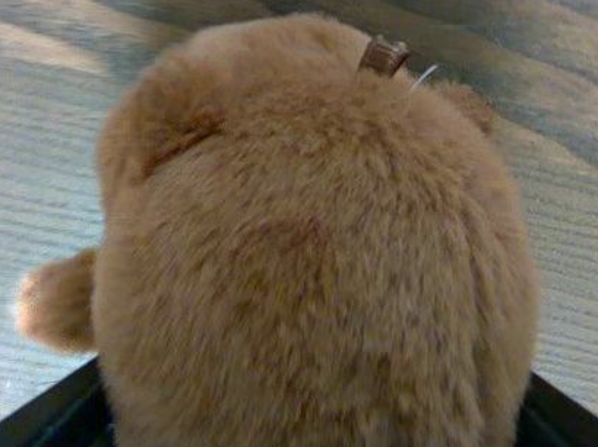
(1) Would you say the brown plush animal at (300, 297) is less than 9 centimetres from the gripper's fingertips?
Solution: Yep.
